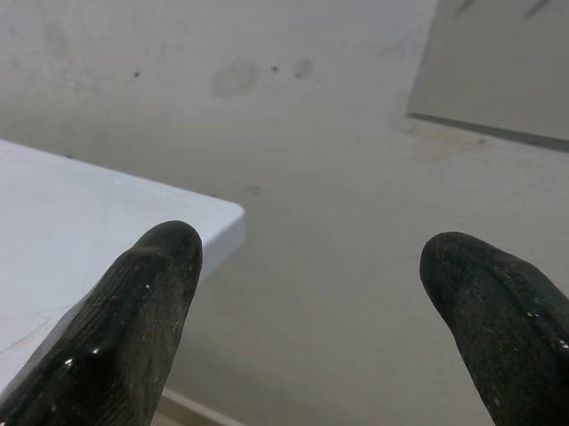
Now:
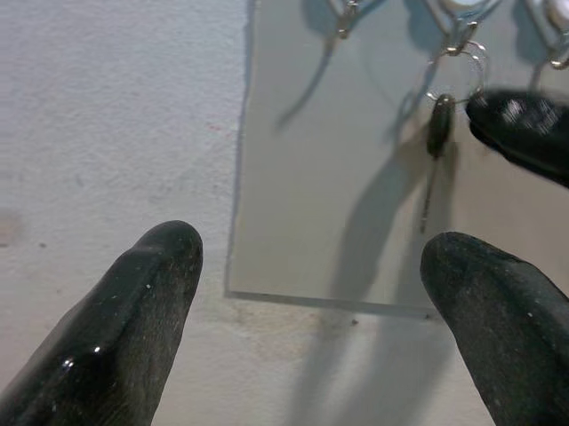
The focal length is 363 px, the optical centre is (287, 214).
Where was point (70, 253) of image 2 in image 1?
[332, 85]
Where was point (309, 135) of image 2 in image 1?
[473, 20]
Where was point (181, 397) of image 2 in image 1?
[370, 175]
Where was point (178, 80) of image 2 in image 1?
out of view
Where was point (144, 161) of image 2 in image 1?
[379, 36]
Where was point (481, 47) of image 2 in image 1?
out of view
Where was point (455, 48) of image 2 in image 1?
out of view
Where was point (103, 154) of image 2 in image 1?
[359, 32]
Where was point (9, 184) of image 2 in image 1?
[313, 46]
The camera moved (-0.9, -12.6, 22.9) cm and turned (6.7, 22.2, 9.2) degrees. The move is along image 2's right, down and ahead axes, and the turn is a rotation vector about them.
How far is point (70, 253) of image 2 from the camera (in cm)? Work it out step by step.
Match in image 1: (332, 85)
Lens distortion: small
Without the rotation = (332, 85) rotated by (-6.7, -22.2, -9.2) degrees = (172, 133)
Parallax in y = 133 - 253 = -120 px
Pixels from centre = 133 - 214 = -81 px
Depth = (focal length · move down - pixels from centre · move ahead) / parallax = (363 · (-12.6) - (-81) · 22.9) / (-120) = (-4573.8 - (-1854.9)) / (-120) = -2718.9 / (-120) = 22.7 cm
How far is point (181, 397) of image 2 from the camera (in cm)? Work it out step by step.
Match in image 1: (370, 175)
Lens distortion: small
Without the rotation = (370, 175) rotated by (-6.7, -22.2, -9.2) degrees = (224, 217)
Parallax in y = 217 - 397 = -180 px
Pixels from centre = 217 - 214 = 3 px
Depth = (focal length · move down - pixels from centre · move ahead) / parallax = (363 · (-12.6) - 3 · 22.9) / (-180) = (-4573.8 - 68.7) / (-180) = -4642.5 / (-180) = 25.8 cm
